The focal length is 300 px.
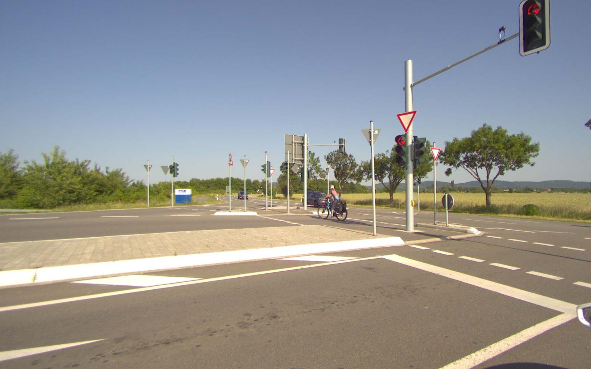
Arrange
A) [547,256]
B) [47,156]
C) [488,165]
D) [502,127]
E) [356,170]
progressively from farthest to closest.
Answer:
[356,170] → [488,165] → [502,127] → [47,156] → [547,256]

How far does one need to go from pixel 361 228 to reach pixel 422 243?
2329 millimetres

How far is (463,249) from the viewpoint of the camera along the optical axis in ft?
24.4

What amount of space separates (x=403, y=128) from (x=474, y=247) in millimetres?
5021

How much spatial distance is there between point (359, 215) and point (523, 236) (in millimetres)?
8162

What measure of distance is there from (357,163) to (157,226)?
142 ft

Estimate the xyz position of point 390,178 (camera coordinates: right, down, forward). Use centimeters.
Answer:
(1414, -119, 4635)

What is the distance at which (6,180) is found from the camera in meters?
26.3

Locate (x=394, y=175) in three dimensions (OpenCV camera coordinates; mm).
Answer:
(14571, -1603, 45639)

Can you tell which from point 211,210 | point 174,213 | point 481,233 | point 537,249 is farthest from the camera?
point 211,210

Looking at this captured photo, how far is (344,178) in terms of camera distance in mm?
58680

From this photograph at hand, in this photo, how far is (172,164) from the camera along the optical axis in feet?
81.5

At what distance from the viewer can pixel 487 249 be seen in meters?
7.43

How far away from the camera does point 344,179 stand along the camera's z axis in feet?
193

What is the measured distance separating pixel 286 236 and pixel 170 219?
23.1ft

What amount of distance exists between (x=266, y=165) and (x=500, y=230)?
15.4 m

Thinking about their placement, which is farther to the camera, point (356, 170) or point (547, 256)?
point (356, 170)

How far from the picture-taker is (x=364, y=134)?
29.5 ft

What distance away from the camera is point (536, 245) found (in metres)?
8.19

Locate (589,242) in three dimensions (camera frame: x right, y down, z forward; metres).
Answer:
(8.64, 1.58, 8.98)

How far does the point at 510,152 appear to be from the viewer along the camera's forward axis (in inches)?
1212

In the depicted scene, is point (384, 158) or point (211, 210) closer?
point (211, 210)

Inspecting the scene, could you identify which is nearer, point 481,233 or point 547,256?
point 547,256
